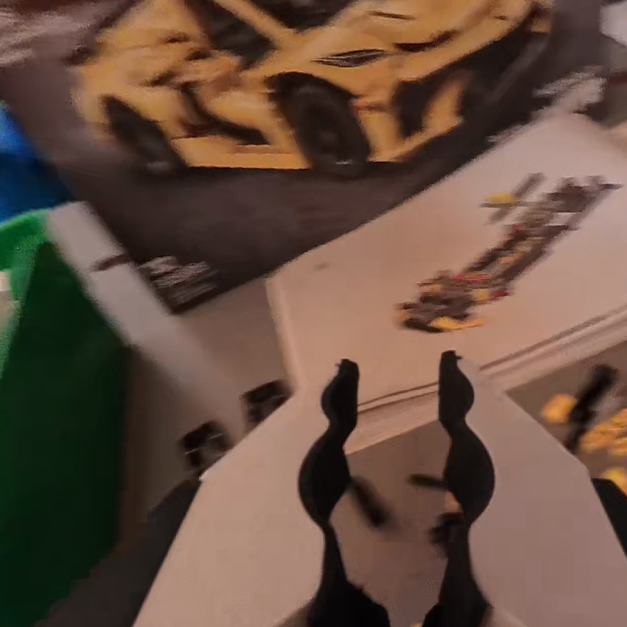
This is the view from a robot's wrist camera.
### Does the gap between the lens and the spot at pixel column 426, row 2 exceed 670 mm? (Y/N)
N.

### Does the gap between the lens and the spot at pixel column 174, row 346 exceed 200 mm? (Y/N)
Y.

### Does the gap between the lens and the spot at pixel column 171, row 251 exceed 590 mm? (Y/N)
N.

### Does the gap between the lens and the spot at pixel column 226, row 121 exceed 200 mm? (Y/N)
Y.

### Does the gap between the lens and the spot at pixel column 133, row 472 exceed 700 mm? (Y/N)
N.

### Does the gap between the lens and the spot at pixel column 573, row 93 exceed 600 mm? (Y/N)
N.

